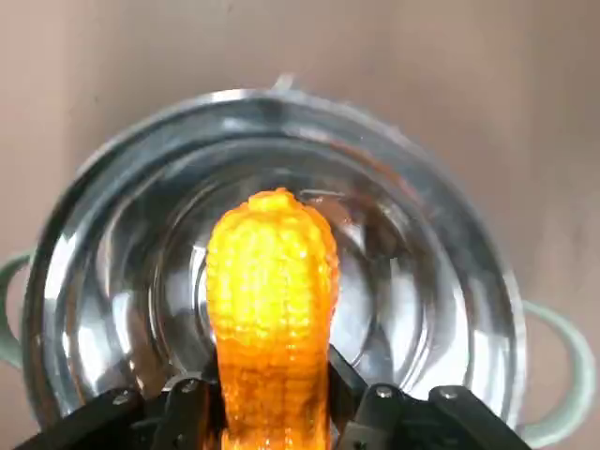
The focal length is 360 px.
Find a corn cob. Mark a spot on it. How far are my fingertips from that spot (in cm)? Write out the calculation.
Where the fingertips would meet: pixel (281, 353), depth ≈ 15.6 cm
Corn cob: pixel (270, 281), depth ≈ 10.9 cm
Ahead = object depth - fingertip depth = 10.9 - 15.6 = -4.7 cm
Right of the fingertips ≈ -0.1 cm
Down from the fingertips ≈ -3.8 cm
Total distance = √(ahead² + right² + down²) = √((-4.7)² + (-0.1)² + (-3.8)²) = 6.0 cm
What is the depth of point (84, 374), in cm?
18.4
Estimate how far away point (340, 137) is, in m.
0.180
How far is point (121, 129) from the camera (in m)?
0.317
